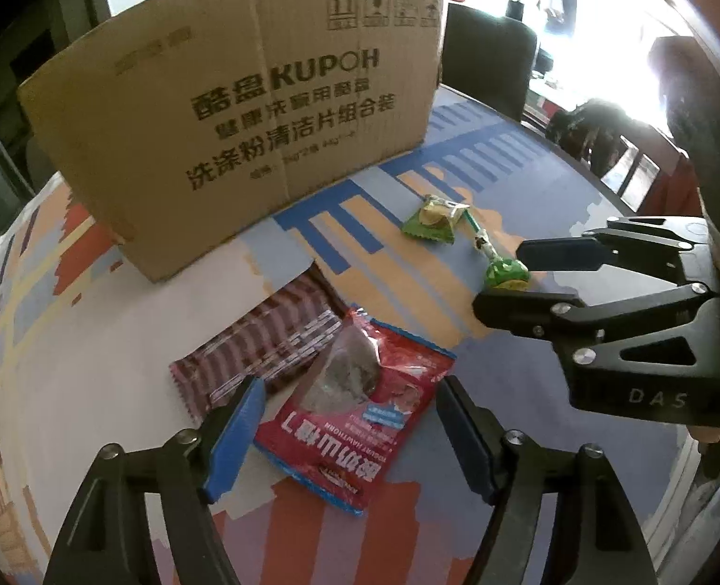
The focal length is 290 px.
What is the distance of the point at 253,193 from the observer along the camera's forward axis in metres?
0.152

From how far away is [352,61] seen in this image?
11.8 cm

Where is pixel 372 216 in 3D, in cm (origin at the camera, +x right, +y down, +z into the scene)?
(0.8, -4.7, 17.6)

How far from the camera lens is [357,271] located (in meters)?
0.156

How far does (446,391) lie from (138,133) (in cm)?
16.2

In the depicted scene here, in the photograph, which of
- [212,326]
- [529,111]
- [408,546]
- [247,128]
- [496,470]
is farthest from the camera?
[529,111]

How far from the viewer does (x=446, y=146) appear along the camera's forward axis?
22.1cm

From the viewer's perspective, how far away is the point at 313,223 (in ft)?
0.569

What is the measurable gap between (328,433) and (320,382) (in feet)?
0.069

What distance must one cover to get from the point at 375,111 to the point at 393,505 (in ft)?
0.699

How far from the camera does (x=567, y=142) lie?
38.6cm

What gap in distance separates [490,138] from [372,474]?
287 mm

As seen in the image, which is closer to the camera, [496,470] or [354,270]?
[496,470]

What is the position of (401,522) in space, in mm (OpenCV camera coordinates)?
(19, 99, 95)

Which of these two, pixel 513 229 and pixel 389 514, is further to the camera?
pixel 513 229

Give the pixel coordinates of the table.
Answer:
[93, 361]

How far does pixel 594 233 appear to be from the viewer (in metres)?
0.117

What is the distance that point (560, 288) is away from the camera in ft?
0.500
